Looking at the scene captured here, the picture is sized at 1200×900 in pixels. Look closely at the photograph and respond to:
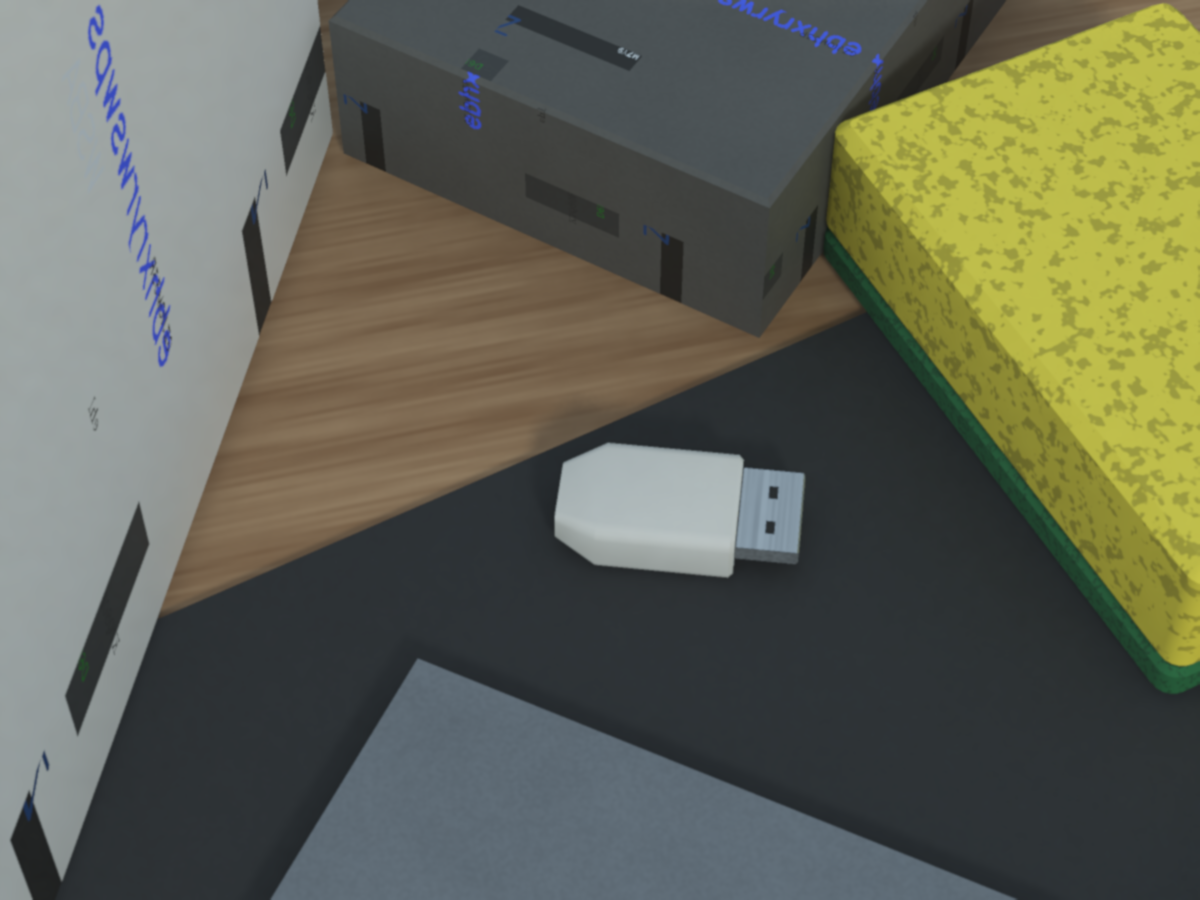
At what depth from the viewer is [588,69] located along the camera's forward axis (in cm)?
37.6

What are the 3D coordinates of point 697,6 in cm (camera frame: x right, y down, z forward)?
(1.5, -6.8, 38.5)

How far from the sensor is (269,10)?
14.16 inches

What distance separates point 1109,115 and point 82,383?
0.522 ft

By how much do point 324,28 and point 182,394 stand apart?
0.339 feet

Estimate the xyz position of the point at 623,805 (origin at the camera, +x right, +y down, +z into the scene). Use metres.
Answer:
(0.003, 0.046, 0.327)

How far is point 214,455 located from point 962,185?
0.116 metres

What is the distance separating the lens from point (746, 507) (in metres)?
0.354

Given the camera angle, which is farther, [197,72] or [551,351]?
[551,351]

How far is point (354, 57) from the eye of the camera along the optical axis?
1.269ft

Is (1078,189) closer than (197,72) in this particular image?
No

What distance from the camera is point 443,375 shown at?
379 mm

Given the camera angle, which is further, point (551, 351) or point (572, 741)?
point (551, 351)

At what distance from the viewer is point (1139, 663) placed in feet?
1.128

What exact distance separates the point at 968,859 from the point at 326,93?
161 millimetres

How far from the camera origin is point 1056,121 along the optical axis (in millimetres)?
370

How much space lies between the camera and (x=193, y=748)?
0.337 metres
